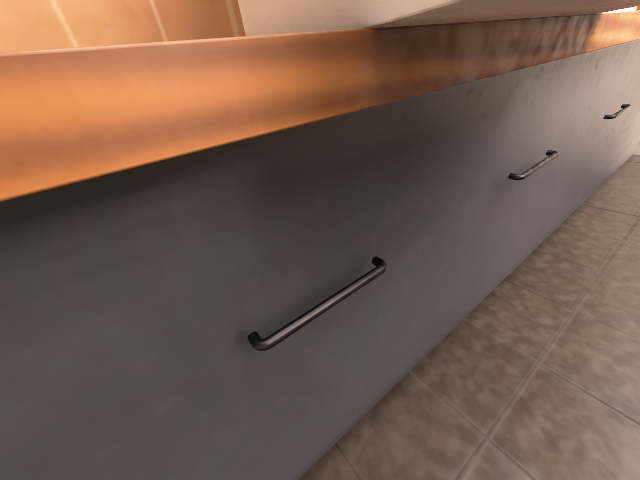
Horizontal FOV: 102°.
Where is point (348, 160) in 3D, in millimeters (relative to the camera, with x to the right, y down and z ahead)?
(42, -118, 386)

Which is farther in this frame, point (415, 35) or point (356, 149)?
point (356, 149)

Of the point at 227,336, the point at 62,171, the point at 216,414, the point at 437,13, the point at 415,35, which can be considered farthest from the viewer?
the point at 216,414

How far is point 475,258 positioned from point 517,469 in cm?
55.6

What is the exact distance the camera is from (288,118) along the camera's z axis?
20.4 centimetres

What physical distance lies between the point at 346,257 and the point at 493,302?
3.114 feet

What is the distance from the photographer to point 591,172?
145.3 cm

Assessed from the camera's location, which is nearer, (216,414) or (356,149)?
(356,149)

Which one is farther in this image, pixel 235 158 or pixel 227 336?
pixel 227 336

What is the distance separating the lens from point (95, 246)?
0.244m

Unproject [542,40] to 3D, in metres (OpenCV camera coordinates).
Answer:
(0.334, -0.300, 0.392)

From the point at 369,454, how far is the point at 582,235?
1541mm

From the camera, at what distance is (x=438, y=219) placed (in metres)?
0.615

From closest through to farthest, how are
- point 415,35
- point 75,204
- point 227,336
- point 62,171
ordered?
point 62,171
point 75,204
point 415,35
point 227,336

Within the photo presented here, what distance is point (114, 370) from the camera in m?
0.297

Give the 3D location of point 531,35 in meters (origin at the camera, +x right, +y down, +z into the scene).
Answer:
(0.299, -0.289, 0.369)

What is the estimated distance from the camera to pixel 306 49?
0.632 ft

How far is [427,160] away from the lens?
50.2cm

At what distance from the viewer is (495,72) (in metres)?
0.350

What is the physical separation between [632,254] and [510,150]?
111.2 cm

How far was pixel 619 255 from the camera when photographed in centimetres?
122.2

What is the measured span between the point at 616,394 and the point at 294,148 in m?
1.145

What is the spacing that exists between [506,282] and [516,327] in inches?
10.10
